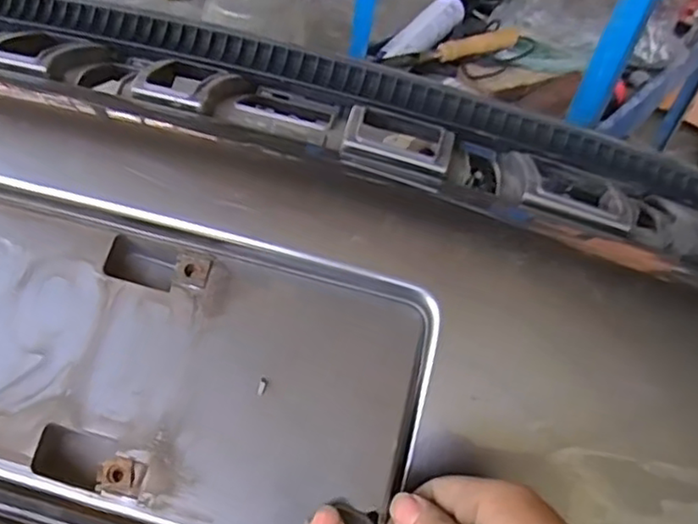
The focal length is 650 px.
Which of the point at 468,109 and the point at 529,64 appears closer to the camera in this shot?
the point at 468,109

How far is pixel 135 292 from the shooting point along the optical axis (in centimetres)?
35.0

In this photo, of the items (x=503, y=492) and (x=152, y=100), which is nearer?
(x=503, y=492)

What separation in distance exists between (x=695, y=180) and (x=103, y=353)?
1.474 ft

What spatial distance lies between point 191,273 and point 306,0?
191.3 centimetres

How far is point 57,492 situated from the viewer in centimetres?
31.3

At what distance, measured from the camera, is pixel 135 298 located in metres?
0.35

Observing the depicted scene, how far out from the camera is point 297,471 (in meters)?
0.33

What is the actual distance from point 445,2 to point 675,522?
77.5cm

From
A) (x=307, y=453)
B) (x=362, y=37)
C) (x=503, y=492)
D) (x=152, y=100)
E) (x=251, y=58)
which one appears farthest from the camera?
(x=362, y=37)

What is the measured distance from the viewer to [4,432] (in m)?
0.32

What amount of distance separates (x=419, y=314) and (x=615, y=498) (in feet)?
1.46

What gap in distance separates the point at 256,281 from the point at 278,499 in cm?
11.5

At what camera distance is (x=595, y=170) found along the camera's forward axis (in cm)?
52.9

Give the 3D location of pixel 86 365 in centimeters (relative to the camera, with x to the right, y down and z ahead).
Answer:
(-14.3, 5.7, 33.6)

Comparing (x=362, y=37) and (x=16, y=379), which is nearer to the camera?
(x=16, y=379)

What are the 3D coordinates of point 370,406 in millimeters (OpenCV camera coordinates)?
(9, 76, 339)

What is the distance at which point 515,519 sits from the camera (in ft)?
0.92

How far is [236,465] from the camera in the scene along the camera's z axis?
1.063 ft

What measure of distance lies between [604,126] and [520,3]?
30.2cm

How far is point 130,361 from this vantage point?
0.34m

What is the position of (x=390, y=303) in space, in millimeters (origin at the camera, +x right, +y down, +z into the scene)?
(20, 24, 363)

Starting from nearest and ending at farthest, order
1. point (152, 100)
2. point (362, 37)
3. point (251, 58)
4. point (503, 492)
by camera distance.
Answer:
point (503, 492)
point (152, 100)
point (251, 58)
point (362, 37)
